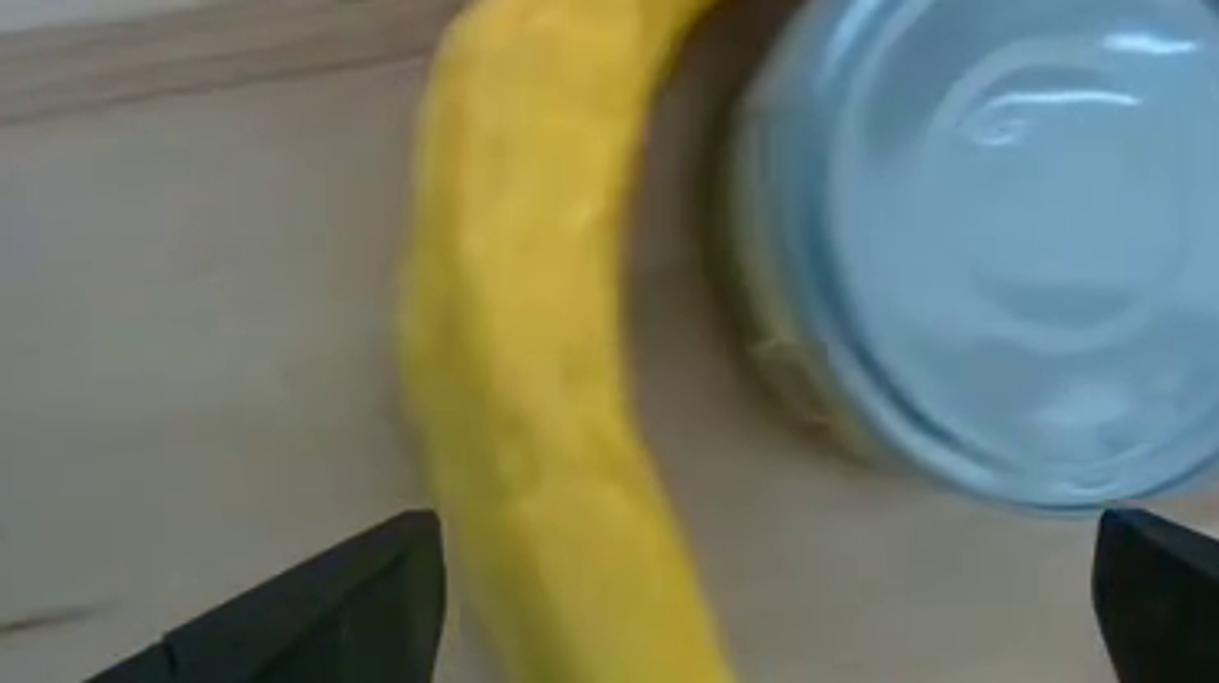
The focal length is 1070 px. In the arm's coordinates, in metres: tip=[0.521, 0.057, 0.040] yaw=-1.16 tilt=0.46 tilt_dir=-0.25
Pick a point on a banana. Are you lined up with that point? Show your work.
Banana: at (556, 451)
Going straight down, the gripper lands at: (653, 495)
Offset right in the picture ≈ -0.020 m
Offset up in the picture ≈ 0.009 m
Picture right, in the arm's axes = (cos(yaw), sin(yaw)) = (cos(-1.16), sin(-1.16)) = (0.399, -0.917)
Picture up, in the arm's axes = (-sin(yaw), cos(yaw)) = (0.917, 0.399)
Move = offset right · picture right + offset up · picture up = -0.020 · (0.399, -0.917) + 0.009 · (0.917, 0.399) = (0.000, 0.022) m
Target = tip + move = (0.521, 0.057) + (0.000, 0.022) = (0.521, 0.079) m
Distance to move = √(0.000² + 0.022²) = 0.022 m
Lined up (within 0.02 m)? 0.022 ≥ 0.02, so no
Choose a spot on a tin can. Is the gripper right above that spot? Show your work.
Tin can: at (1033, 178)
Going straight down, the gripper lands at: (653, 495)
Offset right in the picture ≈ 0.045 m
Offset up in the picture ≈ 0.044 m
Picture right, in the arm's axes = (cos(yaw), sin(yaw)) = (cos(-1.16), sin(-1.16)) = (0.399, -0.917)
Picture up, in the arm's axes = (-sin(yaw), cos(yaw)) = (0.917, 0.399)
Move = offset right · picture right + offset up · picture up = 0.045 · (0.399, -0.917) + 0.044 · (0.917, 0.399) = (0.058, -0.024) m
Target = tip + move = (0.521, 0.057) + (0.058, -0.024) = (0.579, 0.033) m
Distance to move = √(0.058² + (-0.024)²) = 0.063 m
Lined up (within 0.02 m)? 0.063 ≥ 0.02, so no
